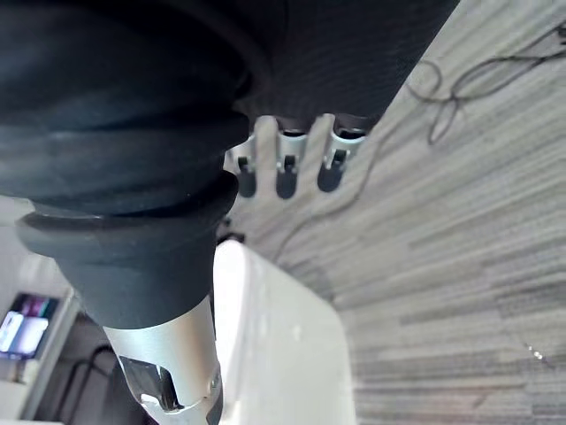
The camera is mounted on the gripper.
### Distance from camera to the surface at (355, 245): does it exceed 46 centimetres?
Yes.

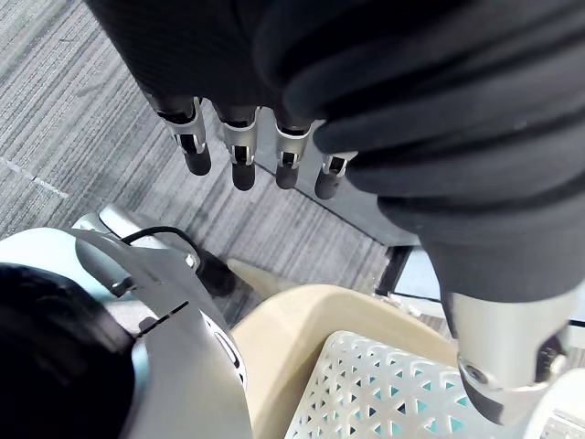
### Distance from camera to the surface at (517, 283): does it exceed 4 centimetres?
Yes.

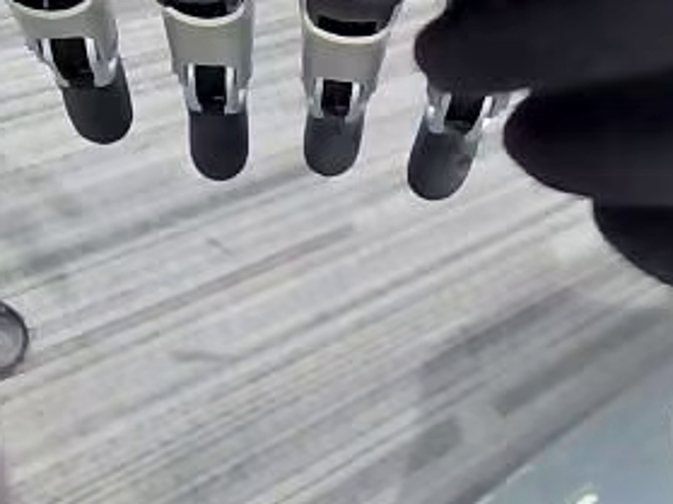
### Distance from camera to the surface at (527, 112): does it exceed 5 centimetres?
Yes.

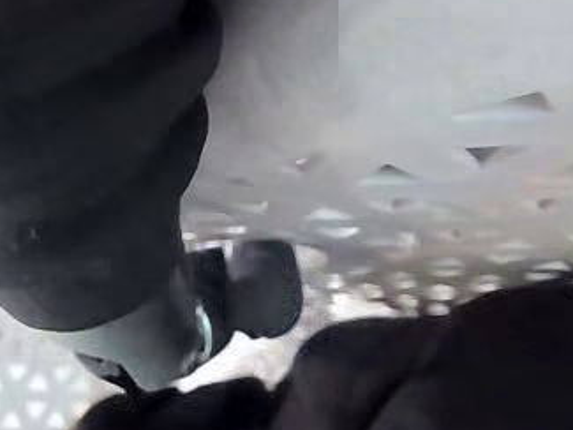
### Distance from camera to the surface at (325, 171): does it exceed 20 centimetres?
No.

